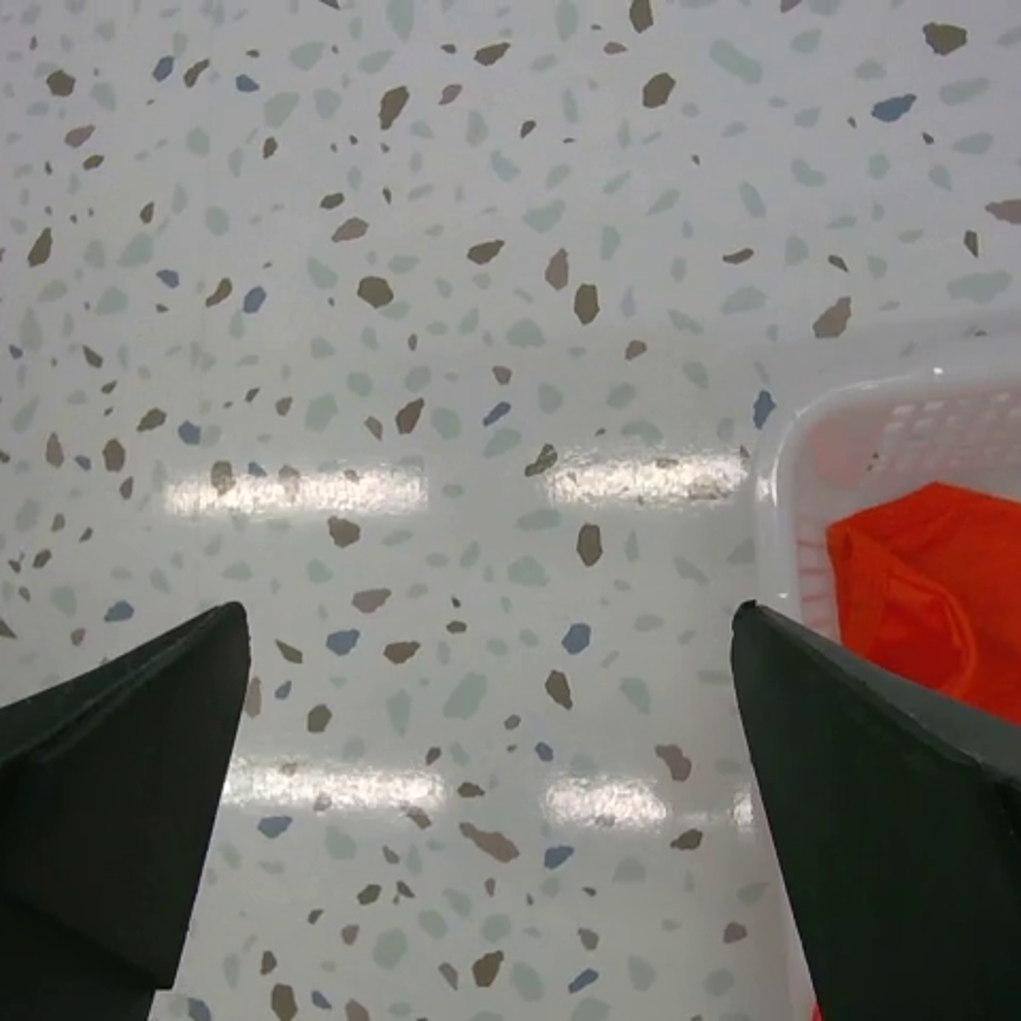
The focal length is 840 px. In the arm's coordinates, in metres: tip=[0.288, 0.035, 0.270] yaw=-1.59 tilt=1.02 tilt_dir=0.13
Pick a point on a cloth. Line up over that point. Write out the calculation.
Cloth: pixel (1000, 605)
Going straight down, the gripper lands at: (626, 627)
Offset right in the image ≈ 0.156 m
Offset up in the image ≈ 0.008 m
Image right, in the arm's axes = (cos(yaw), sin(yaw)) = (cos(-1.59), sin(-1.59)) = (-0.019, -1.000)
Image up, in the arm's axes = (-sin(yaw), cos(yaw)) = (1.000, -0.019)
Move = offset right × image right + offset up × image up = 0.156 × (-0.019, -1.000) + 0.008 × (1.000, -0.019) = (0.005, -0.156) m
New position = tip + move = (0.288, 0.035) + (0.005, -0.156) = (0.293, -0.121) m
Distance to move = √(0.005² + (-0.156)²) = 0.156 m
Lined up before moving (within 0.02 m)? 0.156 ≥ 0.02, so no
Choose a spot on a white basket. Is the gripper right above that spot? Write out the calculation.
White basket: pixel (1011, 415)
Going straight down, the gripper lands at: (626, 627)
Offset right in the image ≈ 0.148 m
Offset up in the image ≈ 0.075 m
Image right, in the arm's axes = (cos(yaw), sin(yaw)) = (cos(-1.59), sin(-1.59)) = (-0.019, -1.000)
Image up, in the arm's axes = (-sin(yaw), cos(yaw)) = (1.000, -0.019)
Move = offset right × image right + offset up × image up = 0.148 × (-0.019, -1.000) + 0.075 × (1.000, -0.019) = (0.072, -0.149) m
New position = tip + move = (0.288, 0.035) + (0.072, -0.149) = (0.360, -0.114) m
Distance to move = √(0.072² + (-0.149)²) = 0.165 m
Lined up (within 0.02 m)? 0.165 ≥ 0.02, so no
